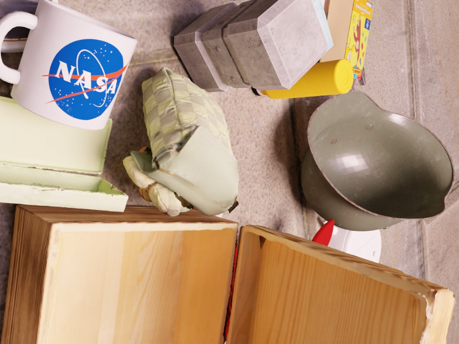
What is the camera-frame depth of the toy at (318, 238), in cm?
62.7
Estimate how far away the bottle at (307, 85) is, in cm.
60.4
